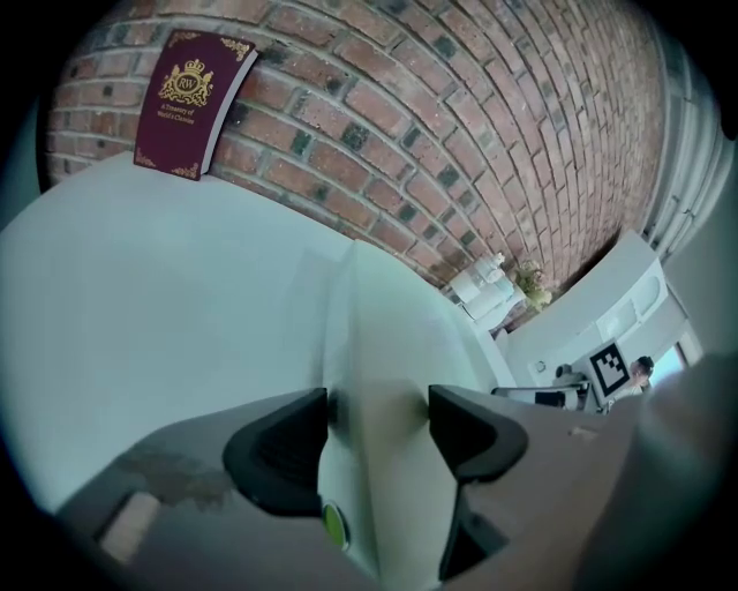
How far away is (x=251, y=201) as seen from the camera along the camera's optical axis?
0.234 meters

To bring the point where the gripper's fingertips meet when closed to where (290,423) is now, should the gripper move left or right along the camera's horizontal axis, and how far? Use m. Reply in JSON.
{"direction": "left", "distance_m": 0.047}

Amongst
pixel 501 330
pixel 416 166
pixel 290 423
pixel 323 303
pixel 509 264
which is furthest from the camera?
pixel 501 330

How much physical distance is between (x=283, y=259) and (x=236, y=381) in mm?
159

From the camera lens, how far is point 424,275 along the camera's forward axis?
1.656ft

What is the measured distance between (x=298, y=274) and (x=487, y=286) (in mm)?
458

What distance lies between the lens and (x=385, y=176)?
284 millimetres

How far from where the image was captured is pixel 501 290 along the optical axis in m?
0.435

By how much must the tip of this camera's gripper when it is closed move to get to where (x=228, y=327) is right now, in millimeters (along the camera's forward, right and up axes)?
(19, -136, 28)

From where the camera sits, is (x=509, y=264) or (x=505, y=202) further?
(x=509, y=264)

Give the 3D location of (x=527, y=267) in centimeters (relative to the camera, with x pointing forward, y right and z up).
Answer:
(47.1, 52.3, 10.6)

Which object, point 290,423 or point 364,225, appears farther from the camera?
point 364,225

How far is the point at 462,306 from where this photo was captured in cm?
50.0

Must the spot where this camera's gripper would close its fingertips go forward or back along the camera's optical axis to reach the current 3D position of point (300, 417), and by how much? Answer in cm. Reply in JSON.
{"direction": "back", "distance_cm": 3.5}

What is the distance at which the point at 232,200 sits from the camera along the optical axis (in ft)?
0.678

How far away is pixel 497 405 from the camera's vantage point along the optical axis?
68 millimetres

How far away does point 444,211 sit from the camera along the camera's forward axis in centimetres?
35.9

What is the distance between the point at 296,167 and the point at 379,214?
182mm

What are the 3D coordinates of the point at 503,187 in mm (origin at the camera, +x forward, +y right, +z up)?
(320, 314, 268)

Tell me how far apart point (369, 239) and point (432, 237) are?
16.0 centimetres

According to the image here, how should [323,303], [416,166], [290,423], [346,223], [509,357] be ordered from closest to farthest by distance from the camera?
[290,423] → [323,303] → [416,166] → [346,223] → [509,357]

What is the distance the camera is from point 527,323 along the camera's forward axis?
0.852 meters

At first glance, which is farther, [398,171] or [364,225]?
[364,225]

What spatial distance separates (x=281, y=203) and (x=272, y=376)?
302mm

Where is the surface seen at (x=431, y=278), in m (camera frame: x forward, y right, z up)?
(0.523, 0.183, 0.062)

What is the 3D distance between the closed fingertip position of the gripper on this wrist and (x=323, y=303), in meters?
0.138

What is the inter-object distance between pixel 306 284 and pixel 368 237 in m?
0.216
